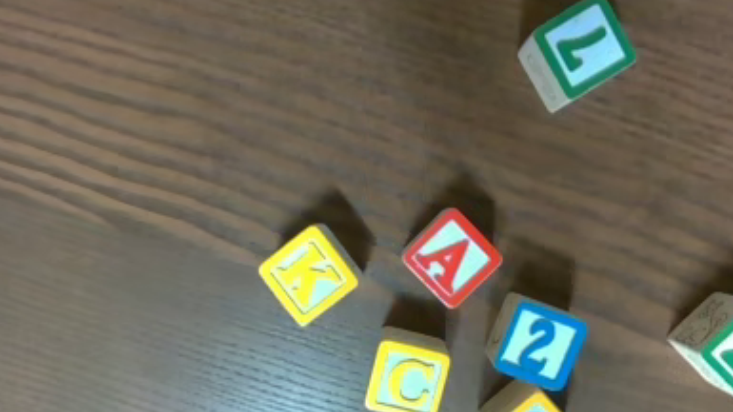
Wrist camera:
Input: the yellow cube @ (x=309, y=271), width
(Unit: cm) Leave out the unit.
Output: 3.4
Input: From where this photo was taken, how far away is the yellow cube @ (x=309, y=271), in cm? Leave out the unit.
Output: 24.7
